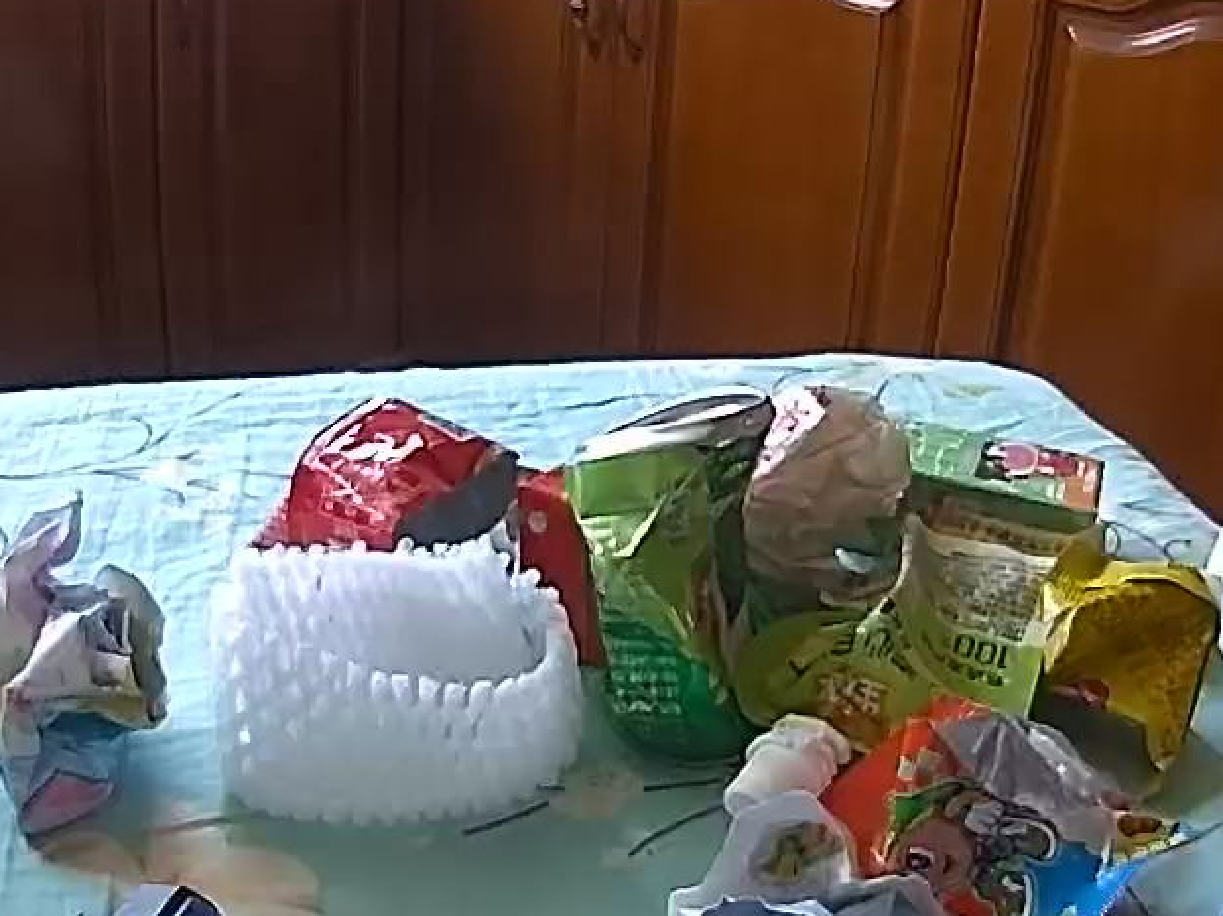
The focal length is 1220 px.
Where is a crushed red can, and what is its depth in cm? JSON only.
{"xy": [392, 469], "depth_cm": 28.8}
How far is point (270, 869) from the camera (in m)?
0.238
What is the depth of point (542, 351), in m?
1.431
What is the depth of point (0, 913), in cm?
21.4
